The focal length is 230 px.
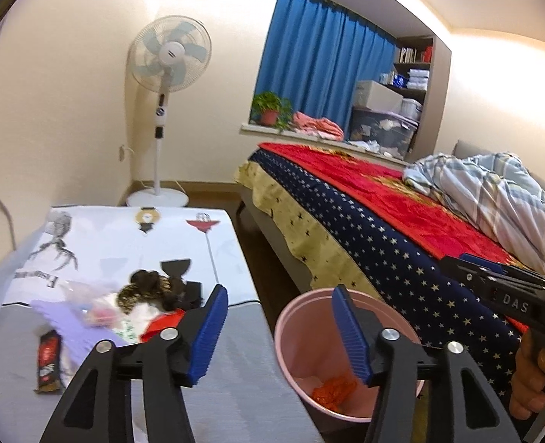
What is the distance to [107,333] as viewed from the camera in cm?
19.0

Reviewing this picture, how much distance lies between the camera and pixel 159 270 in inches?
13.91

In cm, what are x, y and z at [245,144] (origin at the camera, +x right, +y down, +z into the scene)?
(-19.0, -53.6, 157.0)

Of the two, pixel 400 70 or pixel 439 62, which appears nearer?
pixel 439 62

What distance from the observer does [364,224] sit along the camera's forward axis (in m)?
0.450

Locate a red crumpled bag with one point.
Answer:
(163, 322)

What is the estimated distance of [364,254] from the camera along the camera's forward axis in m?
0.436

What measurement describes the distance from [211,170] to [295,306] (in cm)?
138.5

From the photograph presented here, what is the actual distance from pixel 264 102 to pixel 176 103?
2.241ft

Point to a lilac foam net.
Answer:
[72,324]

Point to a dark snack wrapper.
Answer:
[49, 362]

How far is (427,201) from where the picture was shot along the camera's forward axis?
67.3cm

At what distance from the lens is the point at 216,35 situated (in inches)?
43.91

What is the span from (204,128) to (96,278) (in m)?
1.320

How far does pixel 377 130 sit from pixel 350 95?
0.532 metres

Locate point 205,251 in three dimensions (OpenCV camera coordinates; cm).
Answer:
(-12.6, 5.5, 42.5)

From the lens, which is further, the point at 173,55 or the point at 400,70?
the point at 400,70

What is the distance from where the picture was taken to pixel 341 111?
90.79 inches

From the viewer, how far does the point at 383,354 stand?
66 mm

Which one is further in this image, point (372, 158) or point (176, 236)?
point (372, 158)

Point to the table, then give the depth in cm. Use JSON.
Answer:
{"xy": [220, 396], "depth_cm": 19.2}
